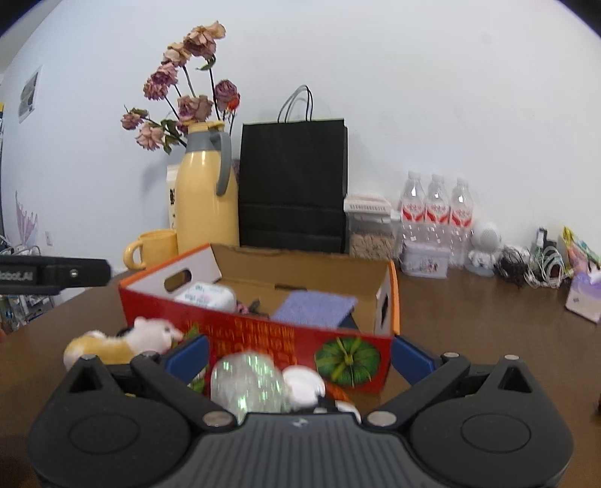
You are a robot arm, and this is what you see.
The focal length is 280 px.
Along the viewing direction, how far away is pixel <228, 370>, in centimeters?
19.6 centimeters
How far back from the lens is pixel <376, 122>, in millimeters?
615 millimeters
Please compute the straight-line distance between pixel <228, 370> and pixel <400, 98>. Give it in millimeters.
707 millimeters
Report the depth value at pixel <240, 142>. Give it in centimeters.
71.1 centimeters
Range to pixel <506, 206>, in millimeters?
583 millimeters
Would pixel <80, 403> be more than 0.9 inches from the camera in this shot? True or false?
True
